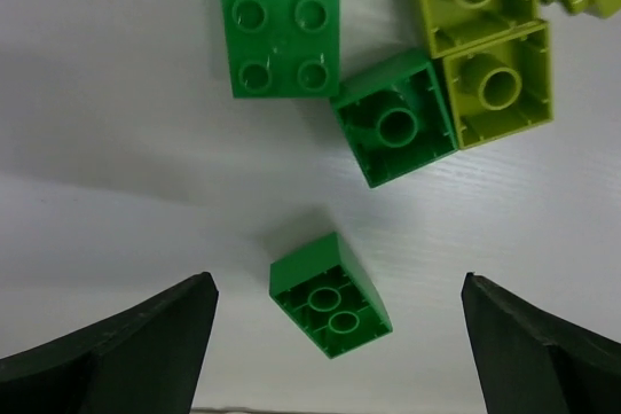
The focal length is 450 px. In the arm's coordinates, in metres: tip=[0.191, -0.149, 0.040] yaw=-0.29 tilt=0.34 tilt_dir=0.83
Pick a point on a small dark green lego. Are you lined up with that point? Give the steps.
Small dark green lego: pixel (321, 284)
Spot straight below the gripper: (325, 222)
Error right in the picture: about -0.004 m
Error up in the picture: about -0.018 m
Picture right, in the arm's axes = (cos(yaw), sin(yaw)) = (cos(-0.29), sin(-0.29)) = (0.958, -0.286)
Picture up, in the arm's axes = (-sin(yaw), cos(yaw)) = (0.286, 0.958)
Move = error right * picture right + error up * picture up = -0.004 * (0.958, -0.286) + (-0.018) * (0.286, 0.958) = (-0.009, -0.016) m
Target = tip + move = (0.191, -0.149) + (-0.009, -0.016) = (0.182, -0.165) m
Distance to move = sqrt((-0.009)^2 + (-0.016)^2) = 0.018 m
Lined up (within 0.02 m)? 0.018 < 0.02, so yes
